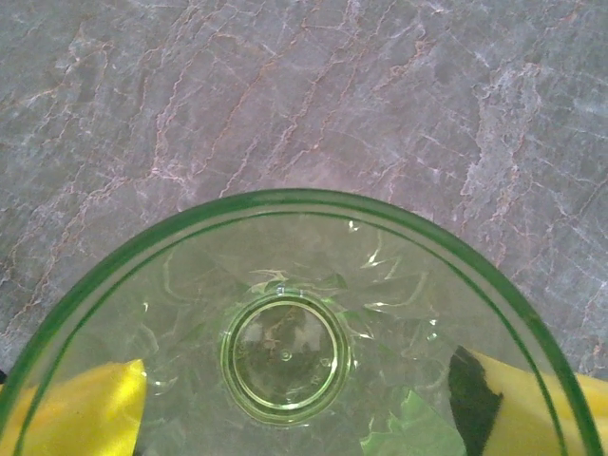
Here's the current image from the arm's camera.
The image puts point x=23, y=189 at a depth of 19 cm.
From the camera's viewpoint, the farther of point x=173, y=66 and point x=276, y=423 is point x=173, y=66.
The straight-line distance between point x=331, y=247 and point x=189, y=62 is 13 cm.
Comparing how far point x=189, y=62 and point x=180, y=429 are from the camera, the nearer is point x=180, y=429.
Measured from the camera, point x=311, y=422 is 18 cm away.
